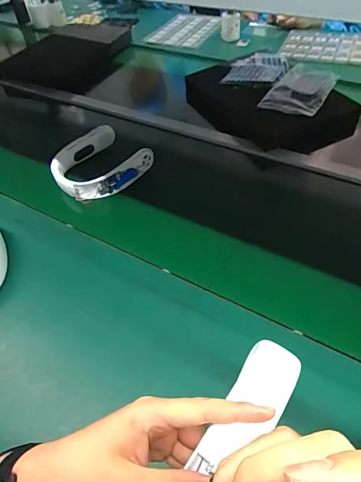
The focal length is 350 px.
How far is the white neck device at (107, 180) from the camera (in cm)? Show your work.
Edge pixels: (73, 198), (149, 148)
True size ≈ 20.8 cm
Apparent size = √((149 − 73)² + (198 − 148)²) = 91 px
Distance = focal length × true size / apparent size = 350 × 20.8 / 91 = 80.0 cm
